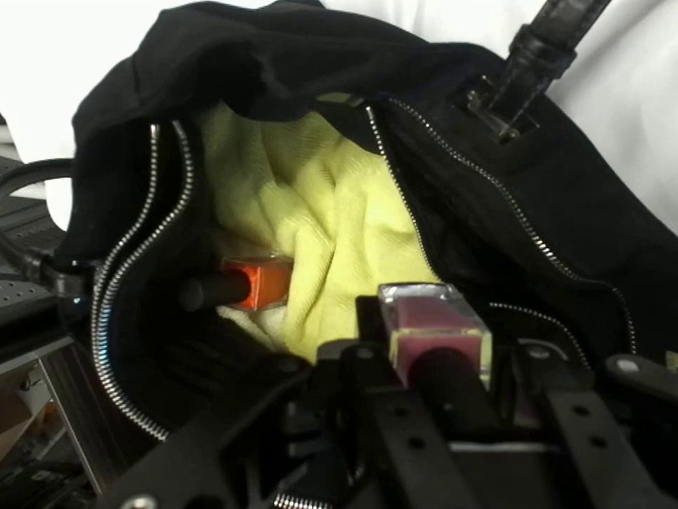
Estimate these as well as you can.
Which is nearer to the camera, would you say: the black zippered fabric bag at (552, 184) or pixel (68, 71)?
the black zippered fabric bag at (552, 184)

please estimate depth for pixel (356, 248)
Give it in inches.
10.8 inches

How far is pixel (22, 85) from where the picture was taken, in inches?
15.7 inches

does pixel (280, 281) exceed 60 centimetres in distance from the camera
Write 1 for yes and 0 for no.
0

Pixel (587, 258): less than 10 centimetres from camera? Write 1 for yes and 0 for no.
0

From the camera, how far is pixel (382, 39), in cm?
17.3 centimetres

